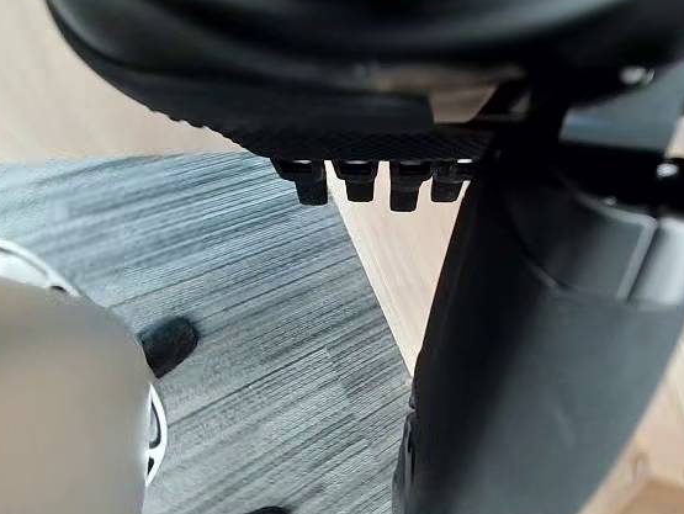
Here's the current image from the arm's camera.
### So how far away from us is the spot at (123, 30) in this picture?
Its depth is about 4.7 centimetres.

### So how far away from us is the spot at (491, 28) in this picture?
Its depth is about 3.9 centimetres.

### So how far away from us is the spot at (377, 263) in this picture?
Its depth is about 63.0 centimetres.

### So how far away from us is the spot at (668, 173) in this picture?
Its depth is about 4.3 centimetres.

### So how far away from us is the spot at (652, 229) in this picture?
Its depth is about 3.8 centimetres.

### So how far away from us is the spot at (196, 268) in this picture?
Its depth is about 59.9 centimetres.

